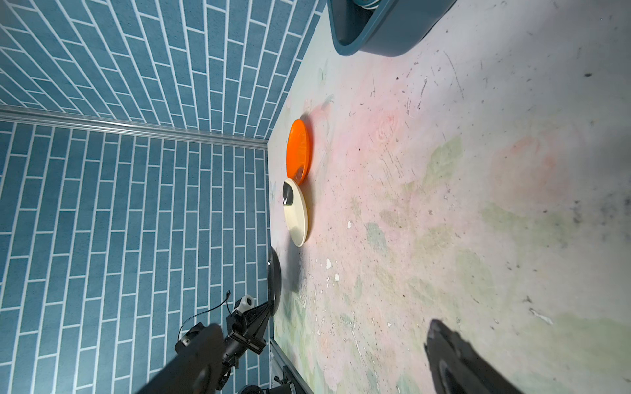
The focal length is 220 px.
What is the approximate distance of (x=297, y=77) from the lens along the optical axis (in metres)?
0.569

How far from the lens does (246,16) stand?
0.464 metres

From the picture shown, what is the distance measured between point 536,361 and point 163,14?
2.329 ft

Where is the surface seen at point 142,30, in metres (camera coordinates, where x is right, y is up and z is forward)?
(-0.379, 0.350, 0.472)

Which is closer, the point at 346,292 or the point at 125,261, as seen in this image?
the point at 346,292

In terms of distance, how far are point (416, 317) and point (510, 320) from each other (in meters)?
0.087

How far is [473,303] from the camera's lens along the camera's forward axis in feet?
0.579

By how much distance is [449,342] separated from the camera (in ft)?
0.250

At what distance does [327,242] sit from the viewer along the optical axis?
408 mm

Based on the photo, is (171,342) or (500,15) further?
(171,342)

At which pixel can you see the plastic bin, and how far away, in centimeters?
[345,44], 22.1 centimeters

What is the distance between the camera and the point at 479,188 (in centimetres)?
17.3

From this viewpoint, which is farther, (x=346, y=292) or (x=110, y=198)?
(x=110, y=198)

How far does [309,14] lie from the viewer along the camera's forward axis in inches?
18.58

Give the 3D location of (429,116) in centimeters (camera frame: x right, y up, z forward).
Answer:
(10.6, 8.2, 21.5)

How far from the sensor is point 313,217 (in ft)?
1.551

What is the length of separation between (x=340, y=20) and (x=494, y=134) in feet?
0.629

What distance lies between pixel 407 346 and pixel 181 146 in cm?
92.8
